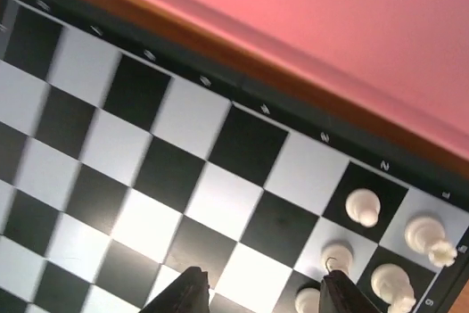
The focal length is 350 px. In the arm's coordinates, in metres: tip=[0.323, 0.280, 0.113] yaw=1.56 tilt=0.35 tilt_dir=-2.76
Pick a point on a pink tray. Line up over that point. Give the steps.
Pink tray: at (430, 39)
Spot straight below the gripper: (290, 210)
Error right in the image ≈ 0.066 m
Error up in the image ≈ 0.085 m
Image right, in the arm's axes = (cos(yaw), sin(yaw)) = (cos(1.56), sin(1.56)) = (0.011, 1.000)
Image up, in the arm's axes = (-sin(yaw), cos(yaw)) = (-1.000, 0.011)
Move = error right · image right + error up · image up = 0.066 · (0.011, 1.000) + 0.085 · (-1.000, 0.011) = (-0.084, 0.067) m
New position = tip + move = (0.323, 0.280) + (-0.084, 0.067) = (0.239, 0.347) m
Length of the move = √((-0.084)² + 0.067²) = 0.107 m
Lined up before moving (within 0.02 m)? 0.107 ≥ 0.02, so no
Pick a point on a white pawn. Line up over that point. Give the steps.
White pawn: at (308, 300)
Spot straight below the gripper: (290, 210)
Error right in the image ≈ 0.010 m
Error up in the image ≈ -0.045 m
Image right, in the arm's axes = (cos(yaw), sin(yaw)) = (cos(1.56), sin(1.56)) = (0.011, 1.000)
Image up, in the arm's axes = (-sin(yaw), cos(yaw)) = (-1.000, 0.011)
Move = error right · image right + error up · image up = 0.010 · (0.011, 1.000) + (-0.045) · (-1.000, 0.011) = (0.045, 0.010) m
New position = tip + move = (0.323, 0.280) + (0.045, 0.010) = (0.368, 0.290) m
Length of the move = √(0.045² + 0.010²) = 0.046 m
Lined up before moving (within 0.02 m)? 0.046 ≥ 0.02, so no
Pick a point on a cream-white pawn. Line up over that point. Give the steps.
Cream-white pawn: at (390, 280)
Spot straight below the gripper: (290, 210)
Error right in the image ≈ 0.048 m
Error up in the image ≈ -0.027 m
Image right, in the arm's axes = (cos(yaw), sin(yaw)) = (cos(1.56), sin(1.56)) = (0.011, 1.000)
Image up, in the arm's axes = (-sin(yaw), cos(yaw)) = (-1.000, 0.011)
Move = error right · image right + error up · image up = 0.048 · (0.011, 1.000) + (-0.027) · (-1.000, 0.011) = (0.028, 0.048) m
New position = tip + move = (0.323, 0.280) + (0.028, 0.048) = (0.351, 0.328) m
Length of the move = √(0.028² + 0.048²) = 0.056 m
Lined up before moving (within 0.02 m)? 0.056 ≥ 0.02, so no
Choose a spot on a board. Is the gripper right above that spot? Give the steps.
Board: at (136, 162)
Spot straight below the gripper: (290, 210)
Error right in the image ≈ -0.081 m
Error up in the image ≈ 0.023 m
Image right, in the arm's axes = (cos(yaw), sin(yaw)) = (cos(1.56), sin(1.56)) = (0.011, 1.000)
Image up, in the arm's axes = (-sin(yaw), cos(yaw)) = (-1.000, 0.011)
Move = error right · image right + error up · image up = -0.081 · (0.011, 1.000) + 0.023 · (-1.000, 0.011) = (-0.024, -0.081) m
New position = tip + move = (0.323, 0.280) + (-0.024, -0.081) = (0.299, 0.199) m
Length of the move = √((-0.024)² + (-0.081)²) = 0.084 m
Lined up (within 0.02 m)? 0.084 ≥ 0.02, so no
